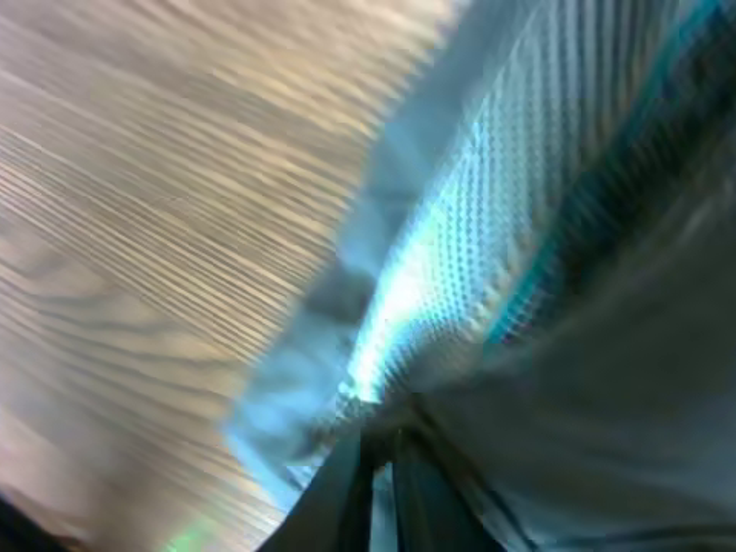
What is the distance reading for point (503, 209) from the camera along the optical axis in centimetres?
12.1

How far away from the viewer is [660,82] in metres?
0.100

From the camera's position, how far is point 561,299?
12.4 cm

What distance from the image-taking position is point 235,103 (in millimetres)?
145

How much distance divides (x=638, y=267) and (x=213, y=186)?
0.123 meters

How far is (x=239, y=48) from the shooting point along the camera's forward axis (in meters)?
0.138

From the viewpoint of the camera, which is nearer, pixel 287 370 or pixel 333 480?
pixel 333 480

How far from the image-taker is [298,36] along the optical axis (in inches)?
5.10

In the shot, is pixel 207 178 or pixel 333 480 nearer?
pixel 333 480

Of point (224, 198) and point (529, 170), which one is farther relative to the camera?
point (224, 198)

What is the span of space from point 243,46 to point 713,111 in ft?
0.380

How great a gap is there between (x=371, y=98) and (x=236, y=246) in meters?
0.066

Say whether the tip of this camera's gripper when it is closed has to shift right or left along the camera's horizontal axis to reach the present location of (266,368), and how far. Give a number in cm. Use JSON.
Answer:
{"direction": "left", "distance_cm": 3.8}

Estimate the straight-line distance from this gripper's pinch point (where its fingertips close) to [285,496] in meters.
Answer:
0.114

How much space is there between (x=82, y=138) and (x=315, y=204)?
0.096 meters

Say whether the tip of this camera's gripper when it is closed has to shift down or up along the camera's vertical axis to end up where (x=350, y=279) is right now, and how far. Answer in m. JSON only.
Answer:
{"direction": "up", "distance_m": 0.033}

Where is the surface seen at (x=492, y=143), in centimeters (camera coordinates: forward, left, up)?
(11.7, -3.0, 3.1)

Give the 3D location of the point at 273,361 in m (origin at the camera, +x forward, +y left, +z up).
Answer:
(0.171, 0.032, -0.029)

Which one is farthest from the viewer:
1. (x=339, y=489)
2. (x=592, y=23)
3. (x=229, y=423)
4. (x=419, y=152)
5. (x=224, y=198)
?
(x=229, y=423)

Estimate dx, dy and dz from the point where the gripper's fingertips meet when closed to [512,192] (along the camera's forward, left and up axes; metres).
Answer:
(0.024, -0.033, 0.055)

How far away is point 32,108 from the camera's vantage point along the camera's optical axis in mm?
183

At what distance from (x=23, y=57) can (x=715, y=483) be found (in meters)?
0.254

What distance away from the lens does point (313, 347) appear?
16.2 centimetres

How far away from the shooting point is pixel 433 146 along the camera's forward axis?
12.4cm

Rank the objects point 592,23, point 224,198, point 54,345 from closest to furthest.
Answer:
point 592,23 → point 224,198 → point 54,345

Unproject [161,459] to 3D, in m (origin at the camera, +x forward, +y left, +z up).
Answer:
(0.221, 0.091, -0.081)
